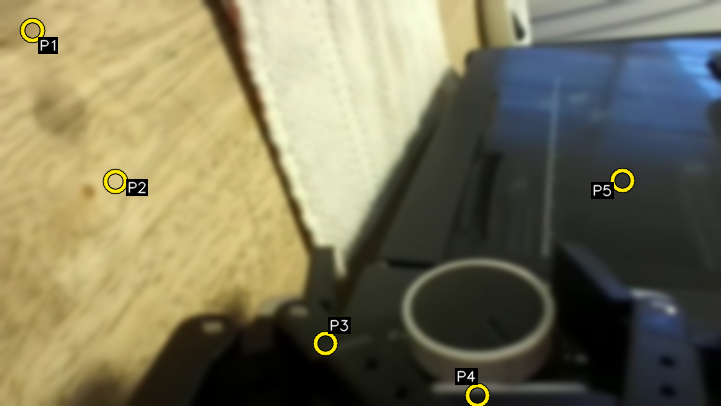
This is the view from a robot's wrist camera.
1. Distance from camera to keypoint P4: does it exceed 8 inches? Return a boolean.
false
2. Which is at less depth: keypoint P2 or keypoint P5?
keypoint P2
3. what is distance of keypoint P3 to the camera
3.9 inches
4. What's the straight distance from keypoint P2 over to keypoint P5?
8.3 inches
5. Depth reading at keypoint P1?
4.2 inches
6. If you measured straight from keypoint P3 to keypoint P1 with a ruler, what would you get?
3.5 inches
